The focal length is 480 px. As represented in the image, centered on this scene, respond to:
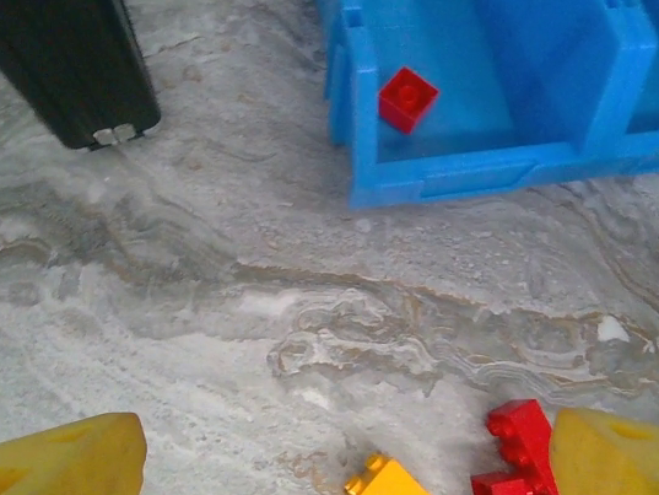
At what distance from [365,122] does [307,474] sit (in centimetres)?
19.8

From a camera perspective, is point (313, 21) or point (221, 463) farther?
point (313, 21)

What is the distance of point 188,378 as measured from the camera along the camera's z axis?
285mm

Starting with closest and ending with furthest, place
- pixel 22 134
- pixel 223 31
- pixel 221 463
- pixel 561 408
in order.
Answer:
pixel 221 463, pixel 561 408, pixel 22 134, pixel 223 31

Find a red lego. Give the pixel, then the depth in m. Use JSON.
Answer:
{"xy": [408, 97], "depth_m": 0.335}

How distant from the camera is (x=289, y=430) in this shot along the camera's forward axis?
280 mm

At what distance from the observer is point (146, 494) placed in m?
0.264

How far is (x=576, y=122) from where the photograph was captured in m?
0.290

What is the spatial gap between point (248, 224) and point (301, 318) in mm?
72

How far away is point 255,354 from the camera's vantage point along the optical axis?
293 millimetres

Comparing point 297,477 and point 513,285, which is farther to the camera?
point 513,285

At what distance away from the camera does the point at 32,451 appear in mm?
74

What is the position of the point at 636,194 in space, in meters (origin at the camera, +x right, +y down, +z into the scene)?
(0.227, -0.039, 0.349)

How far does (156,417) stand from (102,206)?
0.138 metres

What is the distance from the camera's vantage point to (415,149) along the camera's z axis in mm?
342

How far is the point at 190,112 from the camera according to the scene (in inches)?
13.48

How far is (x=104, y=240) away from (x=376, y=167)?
17.8 centimetres

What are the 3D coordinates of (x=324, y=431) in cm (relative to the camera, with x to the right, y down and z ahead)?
(-0.3, 10.8, 28.2)
